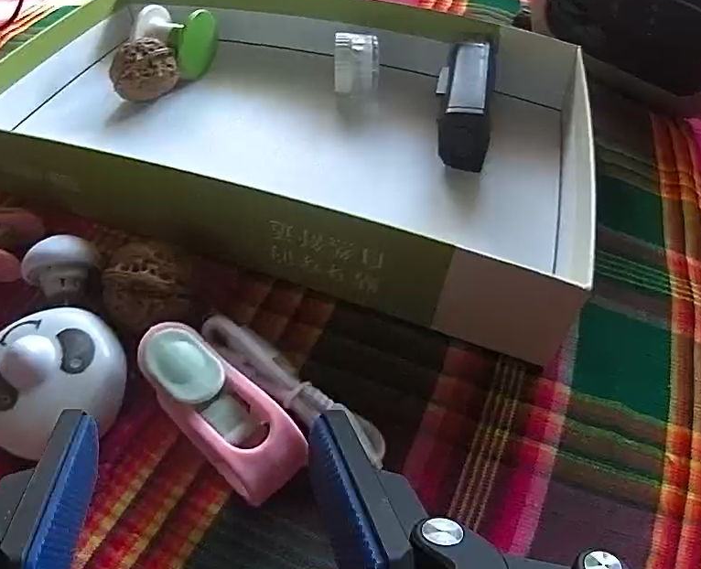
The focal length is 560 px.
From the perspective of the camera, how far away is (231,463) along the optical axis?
118 mm

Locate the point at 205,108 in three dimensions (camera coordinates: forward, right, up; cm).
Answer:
(23.3, -6.1, 7.8)

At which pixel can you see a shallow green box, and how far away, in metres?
(203, 209), 0.158 metres

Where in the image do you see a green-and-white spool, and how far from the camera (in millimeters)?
(185, 36), 227 millimeters

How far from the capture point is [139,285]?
0.14 meters

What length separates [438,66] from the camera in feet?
0.82

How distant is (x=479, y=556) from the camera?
0.254ft

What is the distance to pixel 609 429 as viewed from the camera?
0.486 ft

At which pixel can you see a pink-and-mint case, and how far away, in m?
(226, 411), 0.123 m

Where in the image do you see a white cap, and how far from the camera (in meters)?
(356, 60), 0.225 meters

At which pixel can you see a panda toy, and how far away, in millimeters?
[48,379], 124 millimeters

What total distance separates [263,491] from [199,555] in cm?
2.3

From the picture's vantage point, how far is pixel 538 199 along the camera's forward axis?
0.20m

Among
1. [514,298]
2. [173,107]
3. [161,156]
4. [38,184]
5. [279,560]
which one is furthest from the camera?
[173,107]

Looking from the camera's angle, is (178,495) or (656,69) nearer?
(178,495)

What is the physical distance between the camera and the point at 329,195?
0.20m

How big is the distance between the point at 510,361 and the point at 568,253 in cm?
4.2

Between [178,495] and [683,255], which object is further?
[683,255]

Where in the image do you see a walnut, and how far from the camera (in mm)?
(145, 68), 219 mm

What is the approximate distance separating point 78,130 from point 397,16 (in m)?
0.15

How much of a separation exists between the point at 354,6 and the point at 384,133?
0.07m

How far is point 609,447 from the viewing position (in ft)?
0.47

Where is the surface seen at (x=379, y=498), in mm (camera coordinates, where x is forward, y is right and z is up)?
(89, 6, -35)
